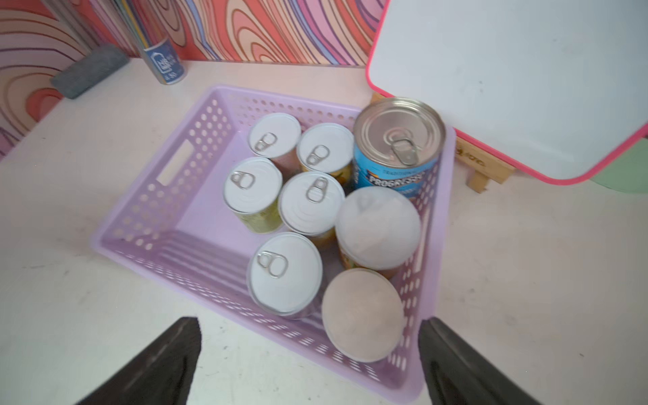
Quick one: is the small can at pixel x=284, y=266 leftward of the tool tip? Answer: Yes
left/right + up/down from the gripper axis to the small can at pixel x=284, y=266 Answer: 30 mm left and 70 mm down
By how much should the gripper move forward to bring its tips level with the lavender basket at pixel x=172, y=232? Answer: Approximately 209 mm
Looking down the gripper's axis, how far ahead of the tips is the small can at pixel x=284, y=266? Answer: Approximately 116 mm
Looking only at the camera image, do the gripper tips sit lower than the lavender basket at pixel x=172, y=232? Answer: Yes
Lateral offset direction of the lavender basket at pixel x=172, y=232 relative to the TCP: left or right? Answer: Left
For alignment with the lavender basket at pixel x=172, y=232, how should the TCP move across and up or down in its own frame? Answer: 204 mm left and 95 mm down
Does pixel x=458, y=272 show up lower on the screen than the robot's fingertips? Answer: No
